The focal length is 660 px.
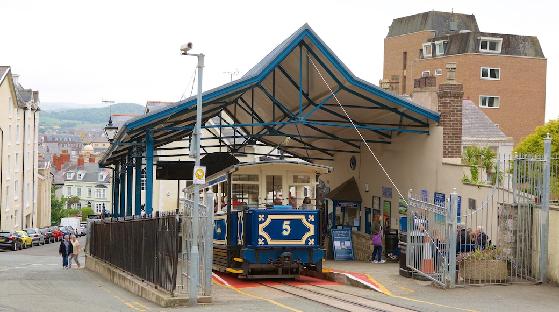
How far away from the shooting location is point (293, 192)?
17.3 metres

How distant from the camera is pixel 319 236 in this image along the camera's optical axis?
54.4 ft

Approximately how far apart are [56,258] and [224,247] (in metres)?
20.5

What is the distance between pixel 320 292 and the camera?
1387 cm

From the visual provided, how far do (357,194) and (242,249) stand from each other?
41.0ft

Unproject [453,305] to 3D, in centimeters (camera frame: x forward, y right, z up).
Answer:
(1145, 300, -258)

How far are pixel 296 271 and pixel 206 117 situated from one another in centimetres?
1237

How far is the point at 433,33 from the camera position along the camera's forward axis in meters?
67.9

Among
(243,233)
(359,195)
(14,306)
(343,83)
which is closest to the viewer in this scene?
(14,306)

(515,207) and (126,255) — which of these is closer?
(515,207)

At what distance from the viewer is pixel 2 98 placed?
51.0 m

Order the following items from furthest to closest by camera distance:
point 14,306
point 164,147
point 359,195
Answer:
point 164,147 > point 359,195 > point 14,306

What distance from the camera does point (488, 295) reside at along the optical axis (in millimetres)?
12562

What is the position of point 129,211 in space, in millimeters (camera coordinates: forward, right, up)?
(30969, -6999, -2592)

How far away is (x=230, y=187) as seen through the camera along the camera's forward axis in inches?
667

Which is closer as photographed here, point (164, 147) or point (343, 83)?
point (343, 83)

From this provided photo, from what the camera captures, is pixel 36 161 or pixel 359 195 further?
pixel 36 161

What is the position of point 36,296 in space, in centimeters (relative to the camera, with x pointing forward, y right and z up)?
(1406, -513, -296)

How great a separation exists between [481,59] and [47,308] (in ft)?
179

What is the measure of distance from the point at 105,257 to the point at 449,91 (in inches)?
488

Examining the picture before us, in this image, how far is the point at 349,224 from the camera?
28156 millimetres

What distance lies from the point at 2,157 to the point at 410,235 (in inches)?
1666

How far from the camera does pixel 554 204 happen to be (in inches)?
572
